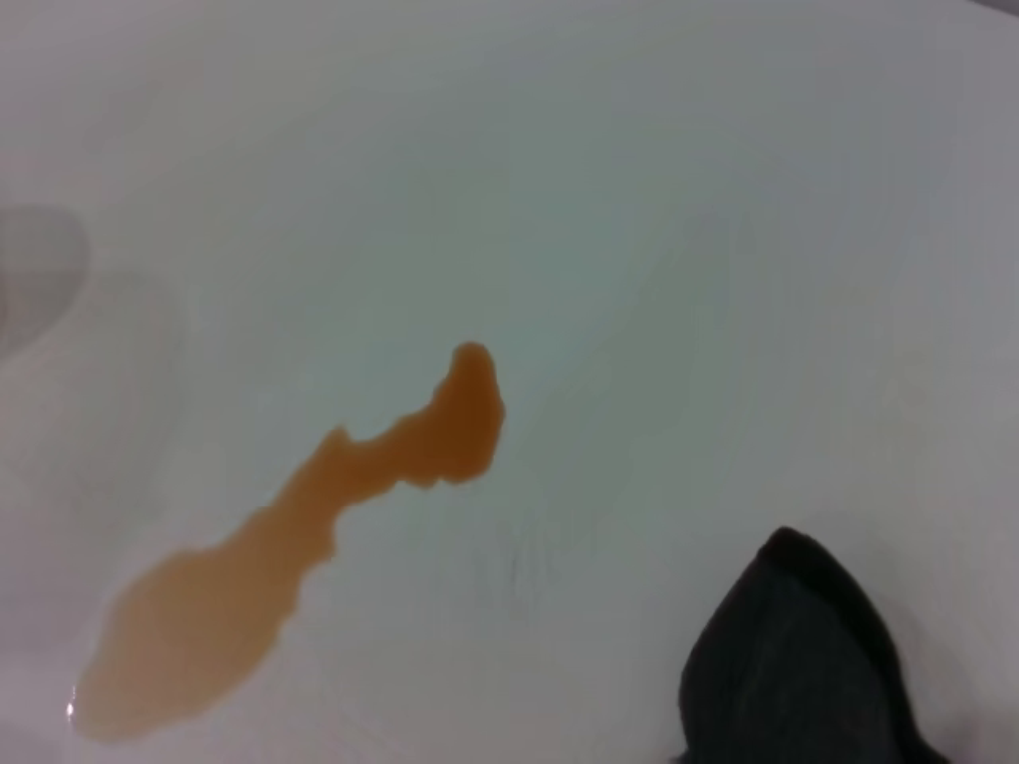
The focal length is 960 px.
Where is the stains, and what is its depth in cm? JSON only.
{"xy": [288, 549], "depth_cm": 28.6}
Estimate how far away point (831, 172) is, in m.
0.33
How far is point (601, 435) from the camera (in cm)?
28.9
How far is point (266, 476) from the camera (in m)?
0.30
